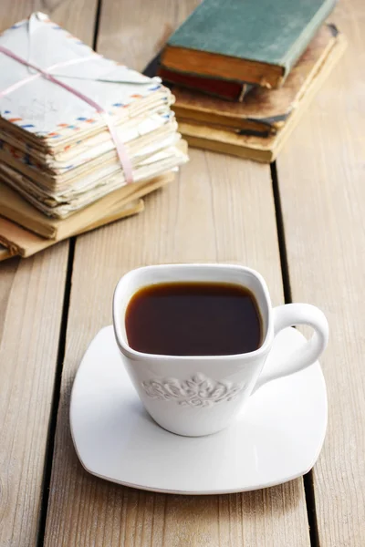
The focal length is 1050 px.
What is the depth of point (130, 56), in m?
0.97
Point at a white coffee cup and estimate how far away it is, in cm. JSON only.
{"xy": [210, 376], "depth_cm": 56.1}
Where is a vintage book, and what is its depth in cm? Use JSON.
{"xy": [261, 142], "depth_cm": 85.3}
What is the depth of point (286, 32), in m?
0.89
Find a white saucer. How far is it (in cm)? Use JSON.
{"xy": [202, 459], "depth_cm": 60.1}
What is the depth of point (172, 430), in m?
0.61
